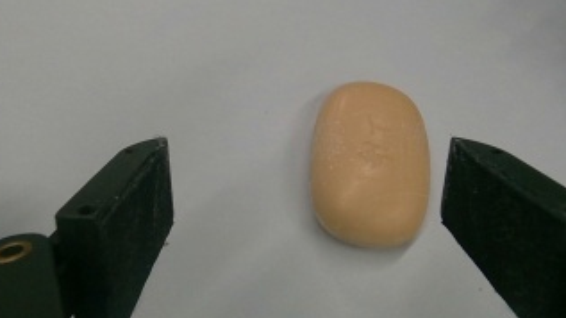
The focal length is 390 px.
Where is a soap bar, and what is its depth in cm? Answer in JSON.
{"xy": [370, 150], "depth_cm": 18.4}
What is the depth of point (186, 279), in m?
0.17
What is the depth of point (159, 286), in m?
0.17
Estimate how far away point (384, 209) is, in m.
0.17
